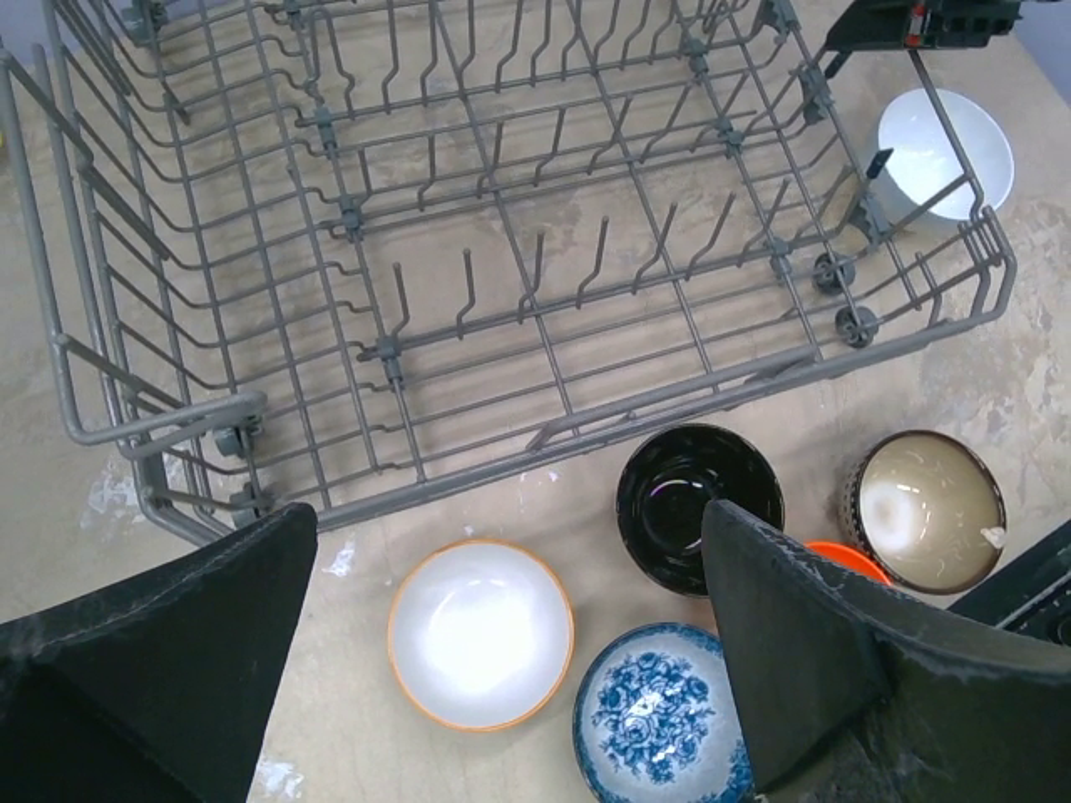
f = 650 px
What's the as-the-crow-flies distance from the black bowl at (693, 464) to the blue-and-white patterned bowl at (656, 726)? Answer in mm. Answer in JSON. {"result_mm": 179}
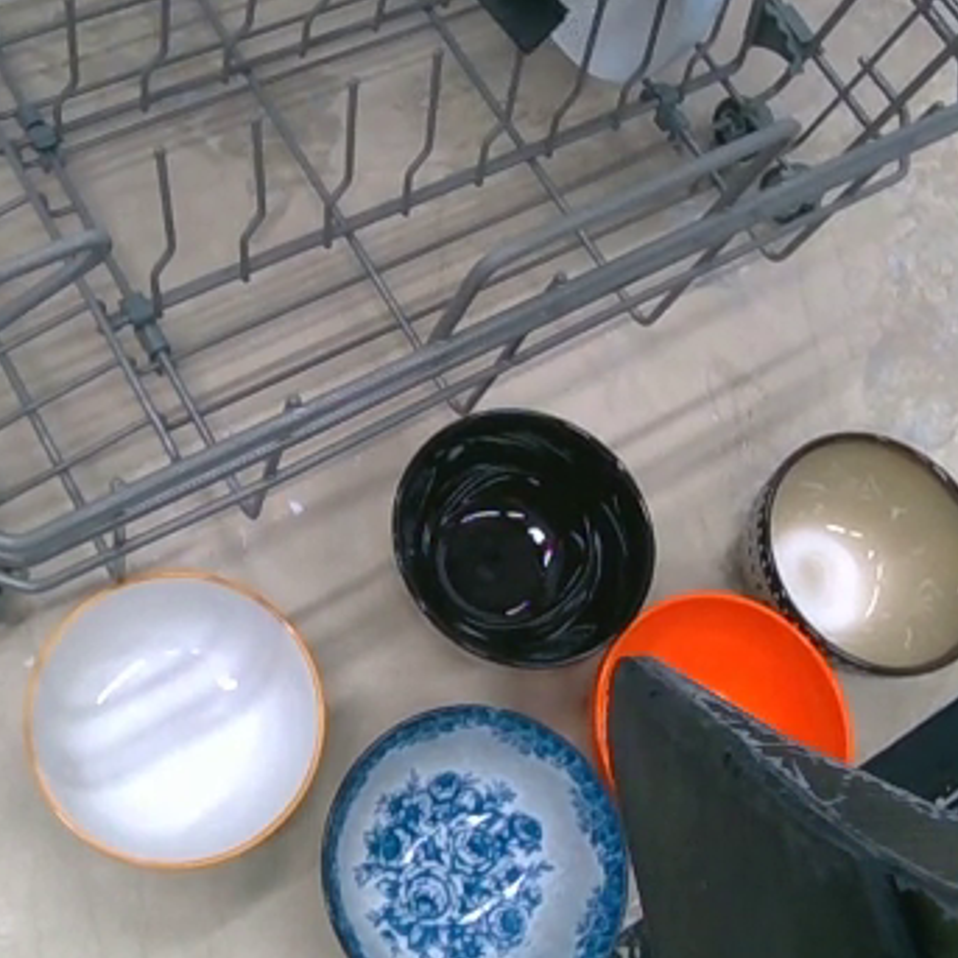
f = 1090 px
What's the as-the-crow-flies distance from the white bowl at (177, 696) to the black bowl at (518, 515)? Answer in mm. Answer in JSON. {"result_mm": 173}
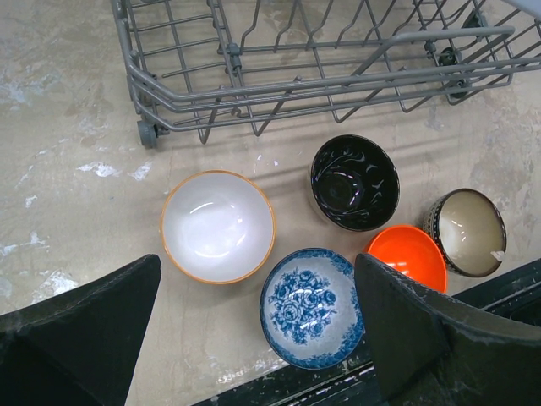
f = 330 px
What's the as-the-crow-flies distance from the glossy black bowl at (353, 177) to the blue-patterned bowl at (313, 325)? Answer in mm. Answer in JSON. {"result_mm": 186}
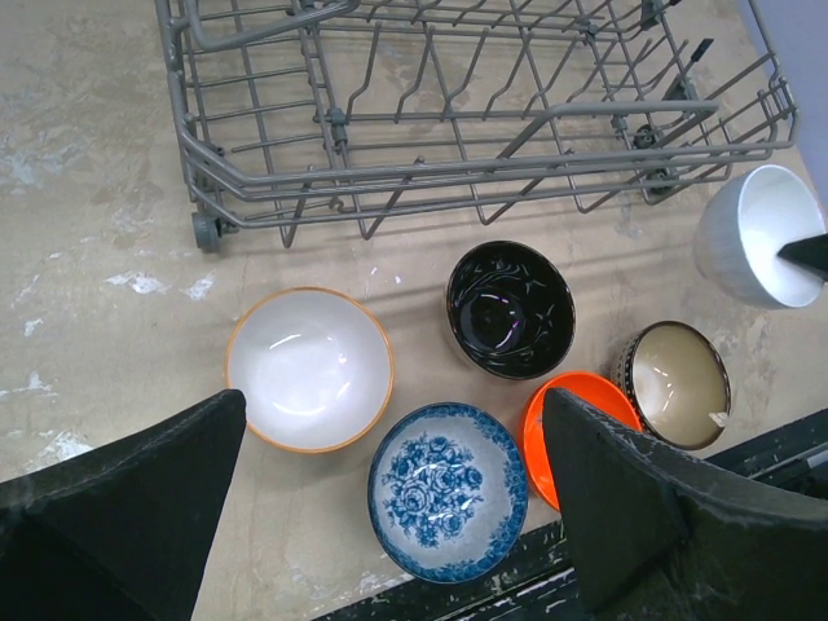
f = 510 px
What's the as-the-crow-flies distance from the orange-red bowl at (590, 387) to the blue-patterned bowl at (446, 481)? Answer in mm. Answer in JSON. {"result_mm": 141}
